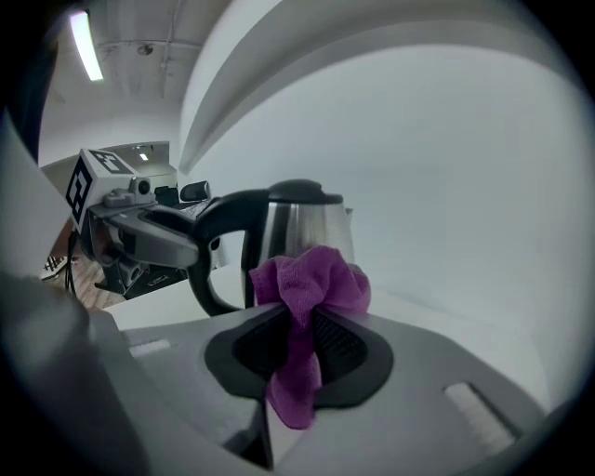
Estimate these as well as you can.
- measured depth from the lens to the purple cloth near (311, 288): 10 cm
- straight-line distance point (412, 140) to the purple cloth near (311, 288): 27 cm
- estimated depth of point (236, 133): 52 cm
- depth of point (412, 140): 17 cm
